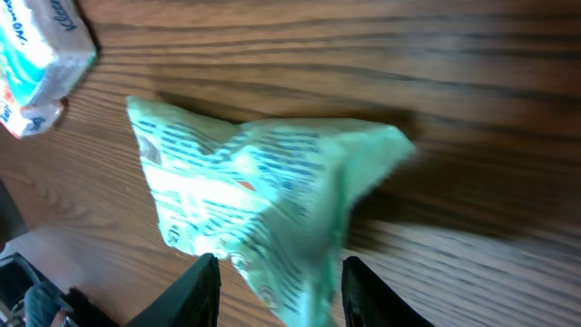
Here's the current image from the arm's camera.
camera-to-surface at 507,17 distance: 6.7 cm
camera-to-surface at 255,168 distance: 9.4 cm
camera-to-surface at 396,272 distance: 11.1 cm
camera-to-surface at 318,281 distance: 10.2 cm
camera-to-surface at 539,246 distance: 8.1 cm
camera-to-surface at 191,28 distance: 12.0 cm
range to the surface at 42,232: 42.4 cm
